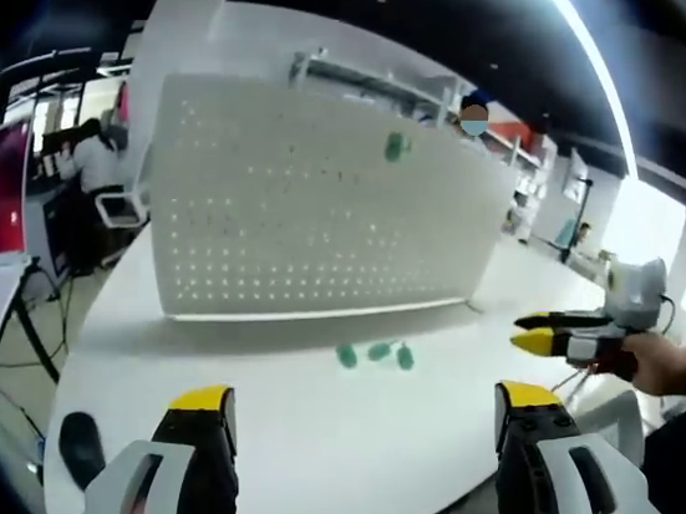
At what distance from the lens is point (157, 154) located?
264 millimetres

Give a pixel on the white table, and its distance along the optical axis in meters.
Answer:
[298,439], 0.252 meters

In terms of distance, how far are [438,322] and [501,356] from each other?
6.29 inches

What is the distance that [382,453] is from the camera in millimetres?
249

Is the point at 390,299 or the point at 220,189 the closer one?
the point at 220,189

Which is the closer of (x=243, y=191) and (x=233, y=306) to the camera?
(x=243, y=191)

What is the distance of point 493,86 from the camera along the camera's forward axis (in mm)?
2708

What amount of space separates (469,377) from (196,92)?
0.599 metres

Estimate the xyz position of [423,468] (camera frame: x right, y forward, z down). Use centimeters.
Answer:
(9.2, 23.1, 25.3)

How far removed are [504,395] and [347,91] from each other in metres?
2.986

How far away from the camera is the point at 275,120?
12.07 inches

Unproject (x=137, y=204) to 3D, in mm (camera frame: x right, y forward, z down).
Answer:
(-1398, 1371, -361)

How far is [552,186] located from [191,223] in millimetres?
5746

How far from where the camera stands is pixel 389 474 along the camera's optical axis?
0.222 metres

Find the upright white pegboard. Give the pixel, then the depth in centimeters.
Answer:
(285,209), 37.1 centimeters

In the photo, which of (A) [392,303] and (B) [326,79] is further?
(B) [326,79]

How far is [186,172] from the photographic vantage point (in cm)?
29.2

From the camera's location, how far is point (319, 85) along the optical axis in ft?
7.578

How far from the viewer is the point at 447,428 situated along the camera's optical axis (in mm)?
289
